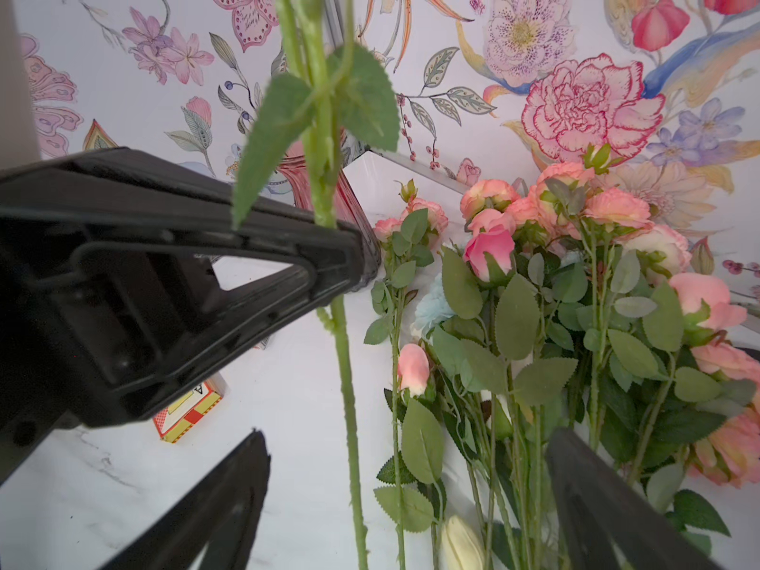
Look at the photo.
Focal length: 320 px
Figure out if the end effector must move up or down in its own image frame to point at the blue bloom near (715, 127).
Up
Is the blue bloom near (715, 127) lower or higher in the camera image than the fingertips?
Higher
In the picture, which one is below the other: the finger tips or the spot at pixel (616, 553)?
The spot at pixel (616, 553)
